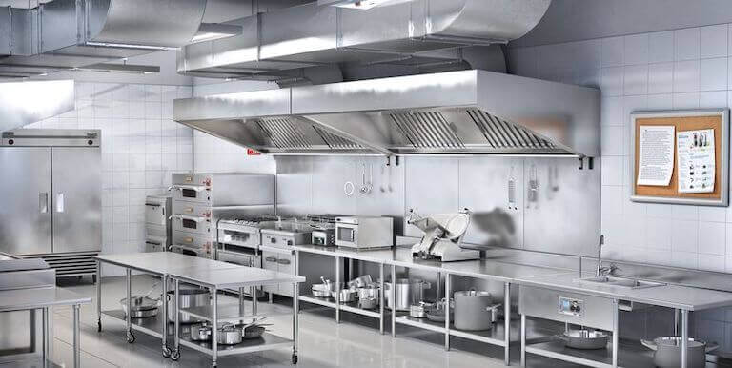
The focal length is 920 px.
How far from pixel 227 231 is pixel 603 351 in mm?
5388

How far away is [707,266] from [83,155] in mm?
7760

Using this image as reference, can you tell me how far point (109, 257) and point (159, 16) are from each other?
3650 millimetres

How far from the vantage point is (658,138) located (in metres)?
6.89

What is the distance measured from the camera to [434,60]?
8.22m

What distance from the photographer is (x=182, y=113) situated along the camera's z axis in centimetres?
1049

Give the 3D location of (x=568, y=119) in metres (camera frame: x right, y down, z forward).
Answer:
(1.57, -0.50, 7.16)

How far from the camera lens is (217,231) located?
10945mm

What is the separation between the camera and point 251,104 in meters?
9.47

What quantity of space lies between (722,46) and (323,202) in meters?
5.16

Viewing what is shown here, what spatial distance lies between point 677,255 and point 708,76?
4.37ft

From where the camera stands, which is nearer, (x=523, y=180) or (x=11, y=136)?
(x=523, y=180)

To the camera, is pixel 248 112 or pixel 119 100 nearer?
pixel 248 112

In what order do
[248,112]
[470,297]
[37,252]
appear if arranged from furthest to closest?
[37,252] > [248,112] > [470,297]

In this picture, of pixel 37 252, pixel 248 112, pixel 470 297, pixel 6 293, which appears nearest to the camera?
pixel 6 293

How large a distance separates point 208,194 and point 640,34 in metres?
5.77

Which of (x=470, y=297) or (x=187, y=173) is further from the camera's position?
(x=187, y=173)

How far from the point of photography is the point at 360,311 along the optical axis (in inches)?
336

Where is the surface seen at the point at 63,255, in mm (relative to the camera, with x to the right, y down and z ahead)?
(-3738, 889, 11391)

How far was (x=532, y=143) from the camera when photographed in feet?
24.8

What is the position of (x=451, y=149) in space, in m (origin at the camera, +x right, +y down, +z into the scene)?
(0.77, -0.32, 8.38)

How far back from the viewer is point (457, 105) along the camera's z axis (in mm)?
6836

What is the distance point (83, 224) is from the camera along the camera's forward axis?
1158 cm
